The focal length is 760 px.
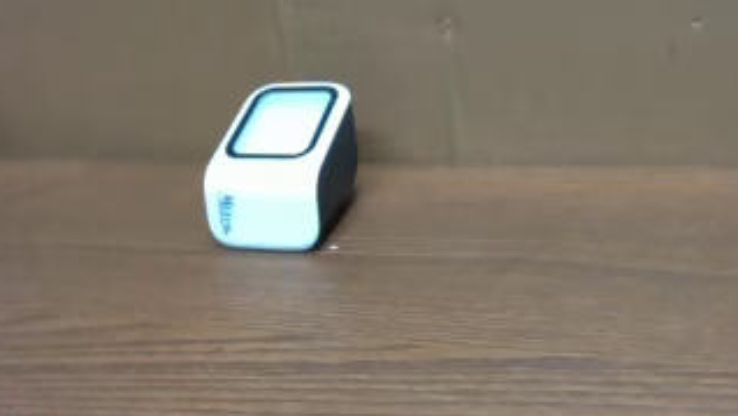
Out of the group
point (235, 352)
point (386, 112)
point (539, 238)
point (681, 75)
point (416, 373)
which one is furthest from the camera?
point (386, 112)

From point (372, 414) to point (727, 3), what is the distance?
383 millimetres

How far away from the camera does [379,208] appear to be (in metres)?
0.59

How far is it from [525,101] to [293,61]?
8.09 inches

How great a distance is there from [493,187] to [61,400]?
0.34 m

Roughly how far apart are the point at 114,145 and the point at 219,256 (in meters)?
0.28

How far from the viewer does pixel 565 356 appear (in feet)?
1.31

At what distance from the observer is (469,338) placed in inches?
16.77

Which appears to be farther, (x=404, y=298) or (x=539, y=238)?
(x=539, y=238)

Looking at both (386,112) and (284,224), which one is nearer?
(284,224)

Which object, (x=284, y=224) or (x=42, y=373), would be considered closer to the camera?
(x=42, y=373)

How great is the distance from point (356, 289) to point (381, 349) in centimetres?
7.1

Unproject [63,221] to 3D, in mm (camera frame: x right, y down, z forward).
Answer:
(-255, 11, 654)

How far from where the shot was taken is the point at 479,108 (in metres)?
0.62

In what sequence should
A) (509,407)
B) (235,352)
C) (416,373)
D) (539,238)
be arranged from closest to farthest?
(509,407) → (416,373) → (235,352) → (539,238)

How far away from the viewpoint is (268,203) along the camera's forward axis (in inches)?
20.87

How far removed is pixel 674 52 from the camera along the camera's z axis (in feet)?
1.79

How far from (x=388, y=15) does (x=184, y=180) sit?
0.796ft

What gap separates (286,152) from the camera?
541 millimetres

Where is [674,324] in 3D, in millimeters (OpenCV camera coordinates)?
(170, 65, 408)

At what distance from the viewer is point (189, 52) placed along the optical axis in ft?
2.28

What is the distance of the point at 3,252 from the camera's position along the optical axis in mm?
612

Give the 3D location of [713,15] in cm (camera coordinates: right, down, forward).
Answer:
(25.0, -14.0, 52.5)
